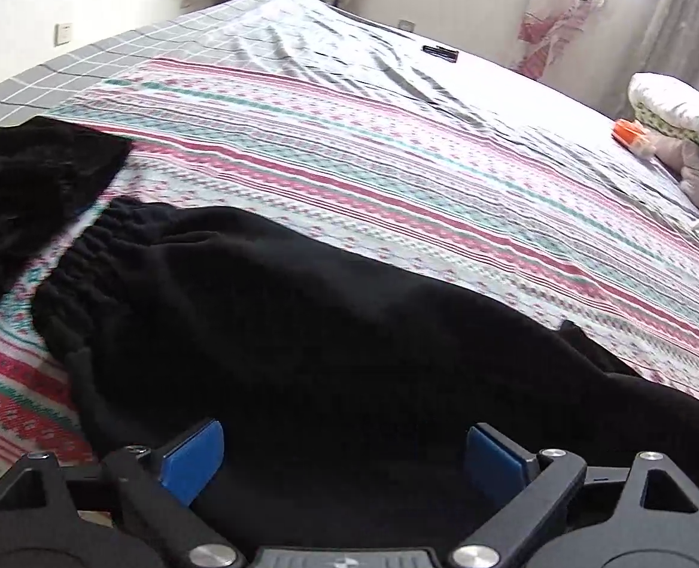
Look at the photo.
Query: Quick one: depth of the spot at (695, 204)? (Unit: meters)
Result: Around 0.945 meters.
Query: What's the distance between the spot at (644, 5) and the spot at (27, 80)? (Unit: meters)
Result: It's about 2.687 meters.
Query: Could you work out the distance between the spot at (695, 204) and the spot at (251, 103)? (Unit: meters)
Result: ~1.145 meters
Query: distance from camera to the spot at (73, 407)? (Unit: meters)
Result: 0.206 meters from the camera.
